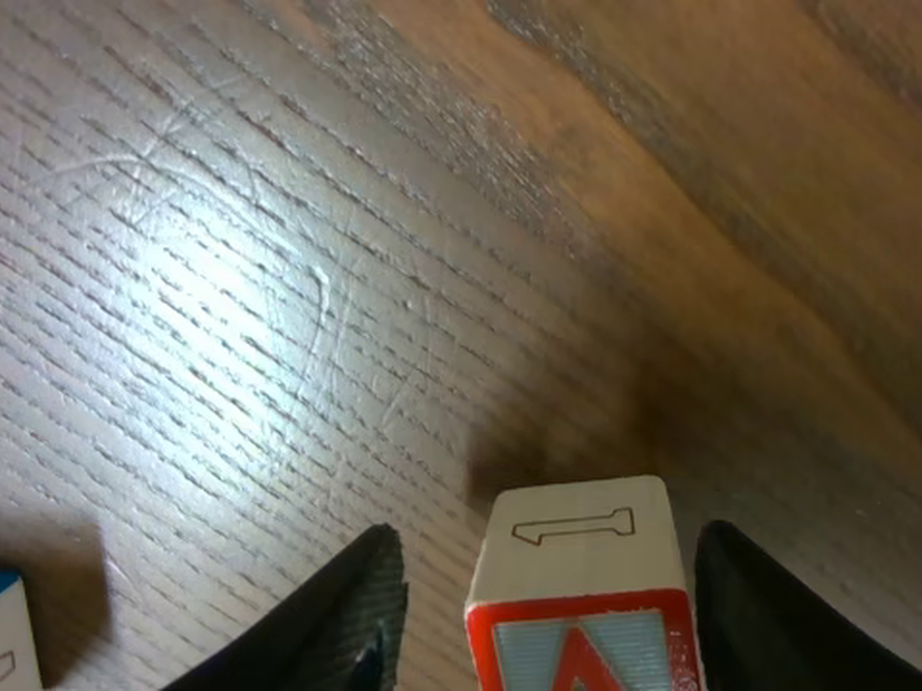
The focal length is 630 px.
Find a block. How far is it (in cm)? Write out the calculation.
Location: (579, 613)
Endpoints: (468, 602), (684, 581)
Span in pixels = √((684 − 468)² + (602 − 581)²) = 217 px
Actual span ≈ 2.9 cm
Depth = focal length × actual span ÷ span in pixels = 630 × 2.9 ÷ 217 = 8.4 cm
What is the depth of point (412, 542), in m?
0.115
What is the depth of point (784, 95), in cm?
9.1
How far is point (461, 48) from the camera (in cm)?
9.2
